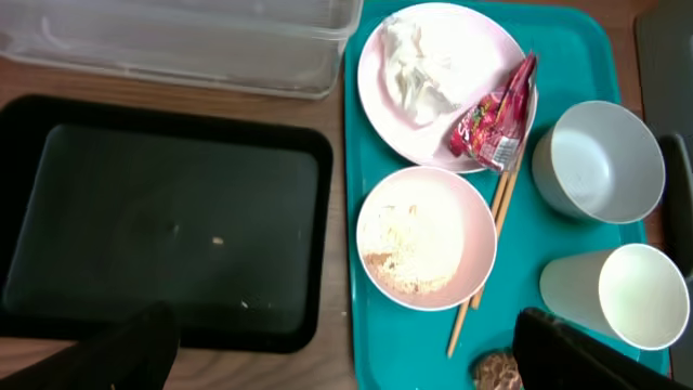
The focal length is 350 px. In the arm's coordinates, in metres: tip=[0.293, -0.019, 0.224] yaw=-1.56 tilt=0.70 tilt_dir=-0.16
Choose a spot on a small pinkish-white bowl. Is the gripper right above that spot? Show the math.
Small pinkish-white bowl: pixel (409, 179)
Going straight down, the gripper lands at: (311, 292)
Gap right in the picture: about 0.082 m
Gap up in the picture: about 0.098 m
Picture right, in the arm's axes = (cos(yaw), sin(yaw)) = (cos(-1.56), sin(-1.56)) = (0.011, -1.000)
Picture up, in the arm's axes = (-sin(yaw), cos(yaw)) = (1.000, 0.011)
Move = gap right * picture right + gap up * picture up = 0.082 * (0.011, -1.000) + 0.098 * (1.000, 0.011) = (0.099, -0.081) m
Target = tip + move = (0.293, -0.019) + (0.099, -0.081) = (0.392, -0.100) m
Length of the move = sqrt(0.099^2 + (-0.081)^2) = 0.128 m
Lined up (within 0.02 m)? 0.128 >= 0.02, so no
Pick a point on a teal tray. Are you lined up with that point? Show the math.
Teal tray: pixel (401, 335)
Going straight down, the gripper lands at: (311, 292)
Gap right in the picture: about 0.083 m
Gap up in the picture: about -0.037 m
Picture right, in the arm's axes = (cos(yaw), sin(yaw)) = (cos(-1.56), sin(-1.56)) = (0.011, -1.000)
Picture up, in the arm's axes = (-sin(yaw), cos(yaw)) = (1.000, 0.011)
Move = gap right * picture right + gap up * picture up = 0.083 * (0.011, -1.000) + (-0.037) * (1.000, 0.011) = (-0.036, -0.083) m
Target = tip + move = (0.293, -0.019) + (-0.036, -0.083) = (0.257, -0.102) m
Length of the move = sqrt((-0.036)^2 + (-0.083)^2) = 0.090 m
Lined up (within 0.02 m)? 0.090 >= 0.02, so no
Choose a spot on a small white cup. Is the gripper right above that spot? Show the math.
Small white cup: pixel (614, 290)
Going straight down, the gripper lands at: (311, 292)
Gap right in the picture: about 0.236 m
Gap up in the picture: about 0.003 m
Picture right, in the arm's axes = (cos(yaw), sin(yaw)) = (cos(-1.56), sin(-1.56)) = (0.011, -1.000)
Picture up, in the arm's axes = (-sin(yaw), cos(yaw)) = (1.000, 0.011)
Move = gap right * picture right + gap up * picture up = 0.236 * (0.011, -1.000) + 0.003 * (1.000, 0.011) = (0.006, -0.236) m
Target = tip + move = (0.293, -0.019) + (0.006, -0.236) = (0.299, -0.255) m
Length of the move = sqrt(0.006^2 + (-0.236)^2) = 0.236 m
Lined up (within 0.02 m)? 0.236 >= 0.02, so no
